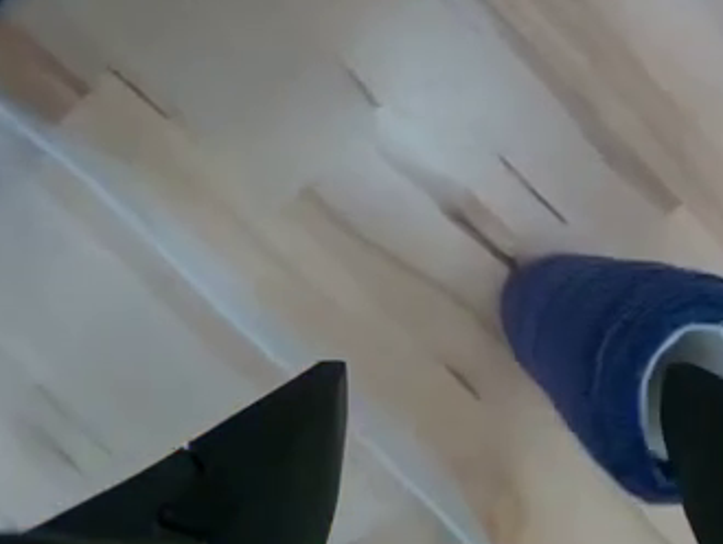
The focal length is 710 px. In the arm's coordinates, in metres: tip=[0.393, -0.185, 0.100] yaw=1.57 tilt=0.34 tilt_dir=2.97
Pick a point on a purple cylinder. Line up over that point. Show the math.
Purple cylinder: at (636, 365)
Spot straight below the gripper: (454, 321)
Error right in the picture ≈ 0.021 m
Error up in the picture ≈ 0.003 m
Picture right, in the arm's axes = (cos(yaw), sin(yaw)) = (cos(1.57), sin(1.57)) = (0.001, 1.000)
Picture up, in the arm's axes = (-sin(yaw), cos(yaw)) = (-1.000, 0.001)
Move = error right · picture right + error up · picture up = 0.021 · (0.001, 1.000) + 0.003 · (-1.000, 0.001) = (-0.003, 0.021) m
Goal = tip + move = (0.393, -0.185) + (-0.003, 0.021) = (0.390, -0.164) m
Distance to move = √((-0.003)² + 0.021²) = 0.021 m
Lined up before moving (within 0.02 m)? 0.021 ≥ 0.02, so no
